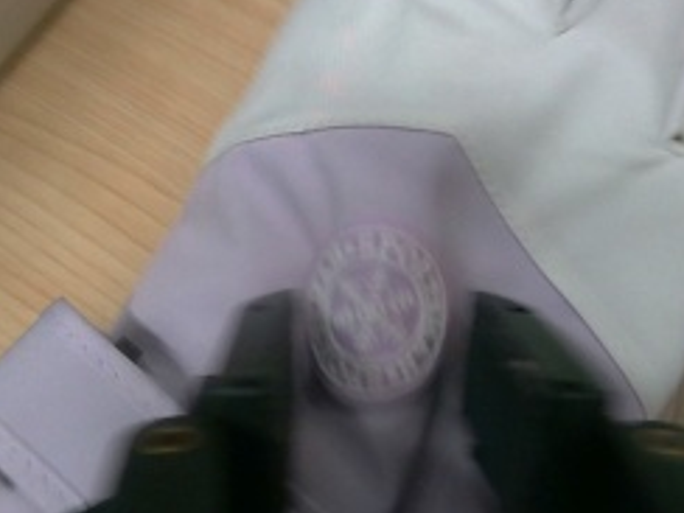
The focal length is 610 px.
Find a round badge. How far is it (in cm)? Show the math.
Location: (377, 290)
Opposite edges: (309, 313), (447, 313)
Size in pixels = 447 - 309 = 138 px
Physical size: about 2.7 cm
Depth = focal length * physical size / size in pixels = 610 * 2.7 / 138 = 11.9 cm
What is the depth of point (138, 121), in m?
0.209
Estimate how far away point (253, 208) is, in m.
0.132
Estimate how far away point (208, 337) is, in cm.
11.5
